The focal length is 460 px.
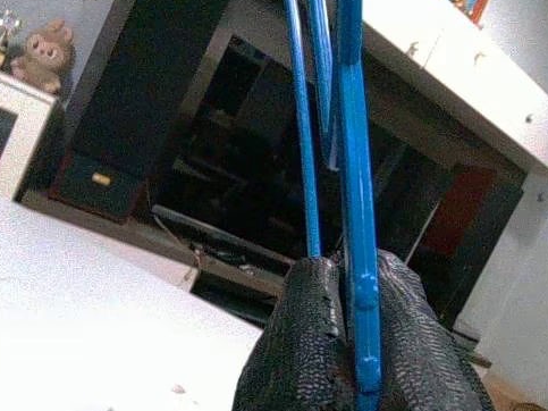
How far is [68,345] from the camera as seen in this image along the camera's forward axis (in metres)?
0.459

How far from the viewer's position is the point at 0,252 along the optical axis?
0.617 metres

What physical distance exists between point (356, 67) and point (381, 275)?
35mm

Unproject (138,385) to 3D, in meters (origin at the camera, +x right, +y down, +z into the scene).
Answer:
(-0.131, 0.176, 0.446)

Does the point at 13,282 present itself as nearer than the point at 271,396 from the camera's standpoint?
No

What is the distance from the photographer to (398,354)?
0.203ft

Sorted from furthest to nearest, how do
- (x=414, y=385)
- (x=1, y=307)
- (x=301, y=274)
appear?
(x=1, y=307) > (x=301, y=274) > (x=414, y=385)

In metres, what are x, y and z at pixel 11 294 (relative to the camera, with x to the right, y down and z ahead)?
(-0.289, 0.099, 0.517)

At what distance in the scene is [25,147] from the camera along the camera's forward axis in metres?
1.245

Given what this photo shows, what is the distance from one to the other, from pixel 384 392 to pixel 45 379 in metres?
0.407

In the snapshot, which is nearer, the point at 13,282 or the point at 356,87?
the point at 356,87

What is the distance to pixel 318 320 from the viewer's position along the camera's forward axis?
0.222 feet

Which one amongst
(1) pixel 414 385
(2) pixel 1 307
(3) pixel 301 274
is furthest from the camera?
(2) pixel 1 307

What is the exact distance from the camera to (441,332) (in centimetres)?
6.7

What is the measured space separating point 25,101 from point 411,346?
1.369 m

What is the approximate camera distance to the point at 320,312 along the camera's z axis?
0.069 meters

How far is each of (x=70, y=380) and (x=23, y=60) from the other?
132.3 cm

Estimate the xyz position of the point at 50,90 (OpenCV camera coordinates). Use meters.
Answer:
(-0.689, -0.355, 1.465)

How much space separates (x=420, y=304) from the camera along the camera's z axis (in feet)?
0.238

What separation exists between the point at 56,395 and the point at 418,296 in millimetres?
388

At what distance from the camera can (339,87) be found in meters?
0.067

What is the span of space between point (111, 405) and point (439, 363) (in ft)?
1.326
